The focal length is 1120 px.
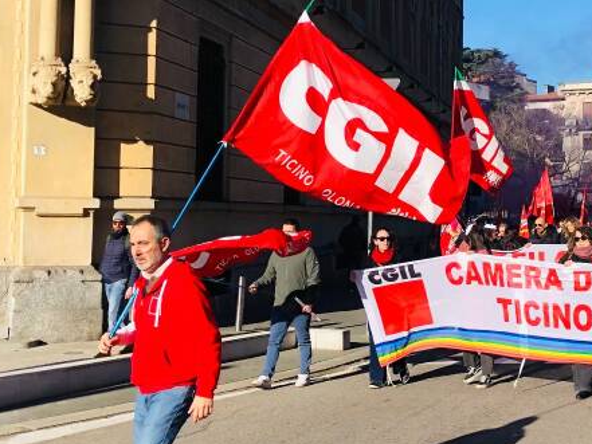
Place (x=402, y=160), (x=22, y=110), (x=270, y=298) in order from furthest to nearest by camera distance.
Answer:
(x=270, y=298) → (x=22, y=110) → (x=402, y=160)

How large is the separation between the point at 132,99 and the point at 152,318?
35.9ft

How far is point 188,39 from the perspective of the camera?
1799 cm

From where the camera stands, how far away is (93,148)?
16137mm

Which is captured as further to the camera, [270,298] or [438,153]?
[270,298]

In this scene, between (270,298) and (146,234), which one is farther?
(270,298)

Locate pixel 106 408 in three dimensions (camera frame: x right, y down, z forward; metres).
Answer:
(-1.78, 1.77, 11.20)

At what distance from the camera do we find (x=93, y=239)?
637 inches

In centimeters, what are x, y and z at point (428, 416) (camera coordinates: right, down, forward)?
(122, 178, 1030)

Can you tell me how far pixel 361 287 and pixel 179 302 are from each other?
5889 mm

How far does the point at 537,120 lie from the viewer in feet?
240

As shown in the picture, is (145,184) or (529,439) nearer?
(529,439)

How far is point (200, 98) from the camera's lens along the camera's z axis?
19.3 m

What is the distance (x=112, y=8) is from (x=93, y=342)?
15.6 feet

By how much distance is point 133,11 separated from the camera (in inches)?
652

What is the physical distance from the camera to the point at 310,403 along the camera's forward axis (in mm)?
11335

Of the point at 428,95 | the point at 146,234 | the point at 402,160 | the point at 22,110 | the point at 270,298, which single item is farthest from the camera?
the point at 428,95

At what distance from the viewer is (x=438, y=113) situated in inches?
1733

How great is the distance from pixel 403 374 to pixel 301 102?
3.87 metres

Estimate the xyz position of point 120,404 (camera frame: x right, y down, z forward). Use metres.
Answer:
(-1.69, 1.78, 11.47)

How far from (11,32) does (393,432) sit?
918 cm

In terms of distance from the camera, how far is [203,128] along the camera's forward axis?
19445 millimetres

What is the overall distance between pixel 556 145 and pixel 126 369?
62.8m
